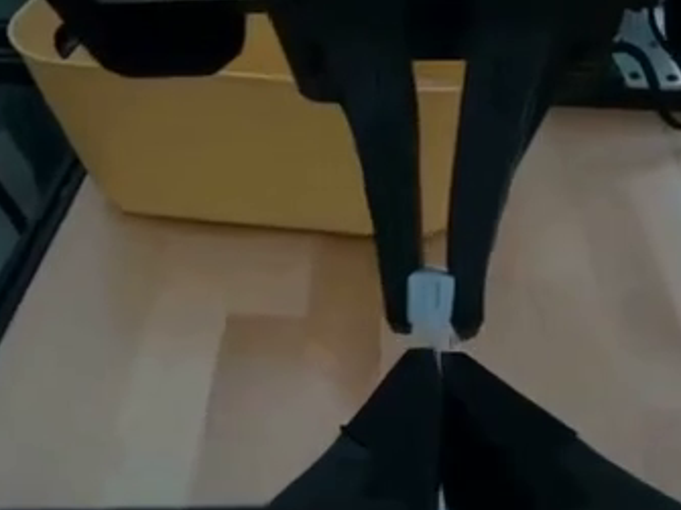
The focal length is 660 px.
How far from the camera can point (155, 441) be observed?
0.319m

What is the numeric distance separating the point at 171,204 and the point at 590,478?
1.210 feet

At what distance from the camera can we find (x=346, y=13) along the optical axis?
0.420 feet

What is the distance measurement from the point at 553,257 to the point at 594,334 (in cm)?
6.1

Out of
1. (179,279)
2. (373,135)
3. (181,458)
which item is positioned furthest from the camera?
(179,279)

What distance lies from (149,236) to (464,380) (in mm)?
356

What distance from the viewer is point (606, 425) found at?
12.69 inches

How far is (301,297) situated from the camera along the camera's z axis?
38.2cm

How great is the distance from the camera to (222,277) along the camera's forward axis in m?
0.394

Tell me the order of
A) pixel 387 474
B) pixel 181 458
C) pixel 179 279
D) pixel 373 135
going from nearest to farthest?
pixel 387 474 → pixel 373 135 → pixel 181 458 → pixel 179 279

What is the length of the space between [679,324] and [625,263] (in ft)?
0.170

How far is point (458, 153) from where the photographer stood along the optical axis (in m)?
0.121

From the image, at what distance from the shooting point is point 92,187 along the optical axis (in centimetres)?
45.0

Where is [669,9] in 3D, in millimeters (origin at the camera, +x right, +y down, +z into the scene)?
(81, -60, 158)

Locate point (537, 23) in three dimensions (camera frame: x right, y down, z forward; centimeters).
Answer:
(3.7, -4.3, 12.2)

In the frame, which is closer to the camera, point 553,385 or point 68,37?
point 553,385

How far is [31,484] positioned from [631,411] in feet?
0.957

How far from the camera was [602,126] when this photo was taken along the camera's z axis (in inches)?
19.81

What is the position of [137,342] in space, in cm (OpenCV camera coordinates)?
(-11.0, 4.7, 36.1)

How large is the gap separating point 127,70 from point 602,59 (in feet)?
0.404

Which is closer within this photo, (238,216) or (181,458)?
(181,458)

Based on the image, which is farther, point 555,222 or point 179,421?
point 555,222

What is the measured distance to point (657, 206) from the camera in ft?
1.439
